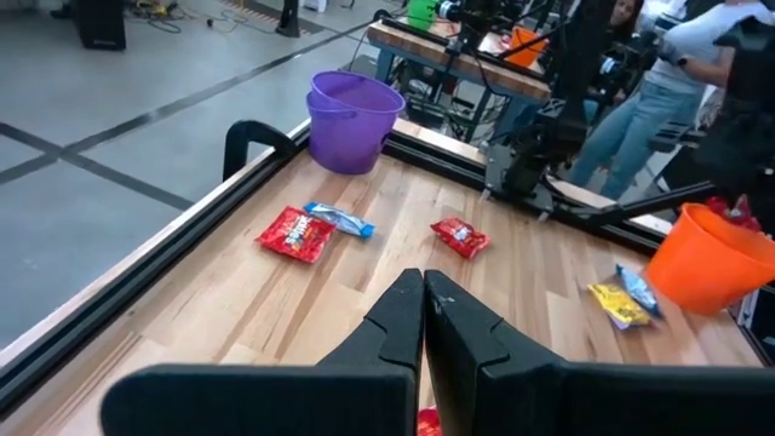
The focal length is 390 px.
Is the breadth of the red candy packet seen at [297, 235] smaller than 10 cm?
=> yes
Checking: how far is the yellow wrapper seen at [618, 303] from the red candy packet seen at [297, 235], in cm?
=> about 44.2 cm
